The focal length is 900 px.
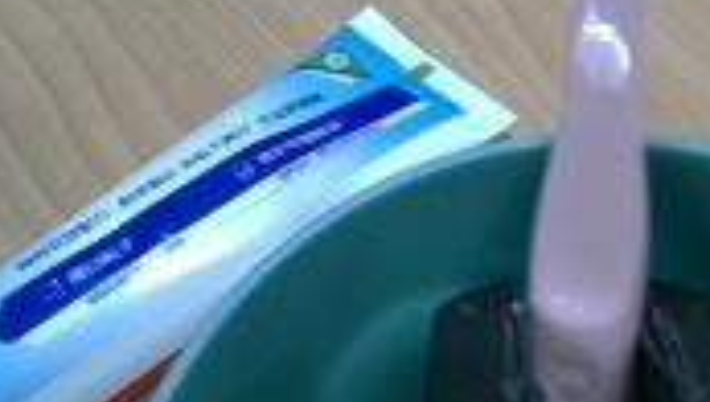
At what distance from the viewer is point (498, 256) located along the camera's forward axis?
0.307 feet

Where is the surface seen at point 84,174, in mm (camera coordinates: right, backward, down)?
(-71, -255, -6)

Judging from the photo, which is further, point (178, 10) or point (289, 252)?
point (178, 10)

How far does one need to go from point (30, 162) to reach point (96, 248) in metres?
0.074

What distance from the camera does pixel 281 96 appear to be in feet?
0.744

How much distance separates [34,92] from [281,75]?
0.281 ft

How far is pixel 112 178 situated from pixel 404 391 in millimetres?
168

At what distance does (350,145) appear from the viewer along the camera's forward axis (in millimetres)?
213

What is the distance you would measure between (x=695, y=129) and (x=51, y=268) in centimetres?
15.0

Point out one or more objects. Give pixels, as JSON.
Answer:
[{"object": "toothbrush handle", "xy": [597, 125]}]

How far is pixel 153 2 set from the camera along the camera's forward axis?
0.947 ft

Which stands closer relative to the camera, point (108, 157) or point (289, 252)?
point (289, 252)

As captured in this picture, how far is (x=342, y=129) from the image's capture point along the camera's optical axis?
0.712 ft

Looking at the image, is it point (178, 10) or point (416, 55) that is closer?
point (416, 55)

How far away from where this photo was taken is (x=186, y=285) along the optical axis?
0.196 m

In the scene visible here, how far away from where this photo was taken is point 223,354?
94 millimetres

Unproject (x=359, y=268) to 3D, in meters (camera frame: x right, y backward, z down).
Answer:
(0.001, -0.103, 0.008)

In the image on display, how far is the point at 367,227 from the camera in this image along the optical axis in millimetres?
100
